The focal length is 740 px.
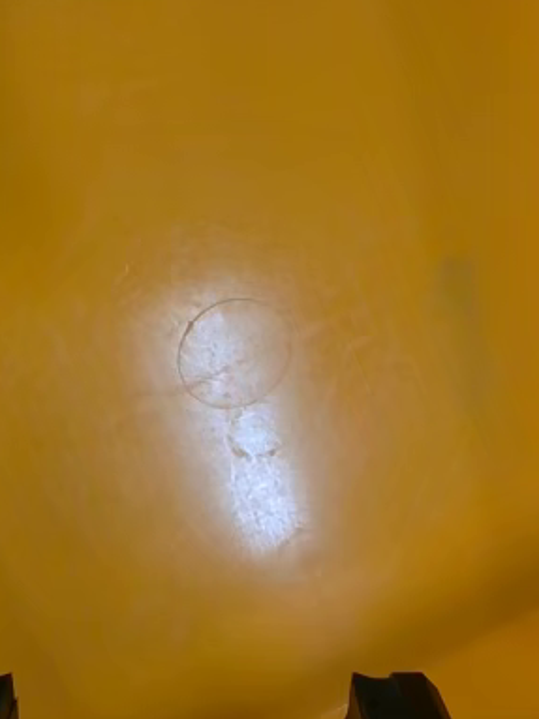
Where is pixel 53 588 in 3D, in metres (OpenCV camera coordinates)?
(-0.063, 0.066, 0.211)

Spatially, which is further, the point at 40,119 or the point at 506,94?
the point at 506,94

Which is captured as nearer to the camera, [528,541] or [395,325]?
[395,325]

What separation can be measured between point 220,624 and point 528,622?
0.123 meters

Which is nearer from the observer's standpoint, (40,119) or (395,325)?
(40,119)

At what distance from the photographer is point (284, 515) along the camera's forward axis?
0.231 meters

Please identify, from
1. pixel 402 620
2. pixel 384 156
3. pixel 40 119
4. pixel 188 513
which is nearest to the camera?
pixel 40 119

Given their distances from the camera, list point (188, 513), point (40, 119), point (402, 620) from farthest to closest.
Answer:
1. point (402, 620)
2. point (188, 513)
3. point (40, 119)

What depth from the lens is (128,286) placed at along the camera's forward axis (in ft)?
0.608

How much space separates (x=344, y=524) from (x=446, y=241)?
9.4 centimetres

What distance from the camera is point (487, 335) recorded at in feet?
0.764

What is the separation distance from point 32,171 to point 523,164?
135mm

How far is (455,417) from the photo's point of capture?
24.1cm

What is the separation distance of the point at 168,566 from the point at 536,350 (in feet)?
0.434

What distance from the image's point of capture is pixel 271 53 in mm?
176

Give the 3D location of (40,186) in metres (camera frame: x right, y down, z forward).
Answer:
(-0.054, -0.041, 0.168)

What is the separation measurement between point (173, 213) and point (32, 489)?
0.274 ft

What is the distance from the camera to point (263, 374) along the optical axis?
20.9 cm

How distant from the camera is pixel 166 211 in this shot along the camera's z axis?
181mm

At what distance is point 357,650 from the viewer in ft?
0.872

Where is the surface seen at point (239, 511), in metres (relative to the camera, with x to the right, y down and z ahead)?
(-0.009, 0.045, 0.224)

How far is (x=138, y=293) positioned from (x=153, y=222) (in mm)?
19

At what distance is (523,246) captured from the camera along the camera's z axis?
22.5cm
